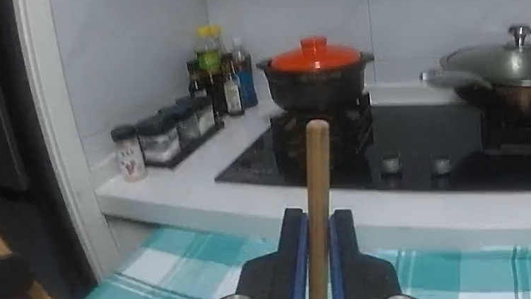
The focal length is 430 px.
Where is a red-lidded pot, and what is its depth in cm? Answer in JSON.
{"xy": [320, 78], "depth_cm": 84.0}
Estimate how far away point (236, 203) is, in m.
0.724
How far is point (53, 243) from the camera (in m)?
0.828
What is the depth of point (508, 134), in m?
0.777
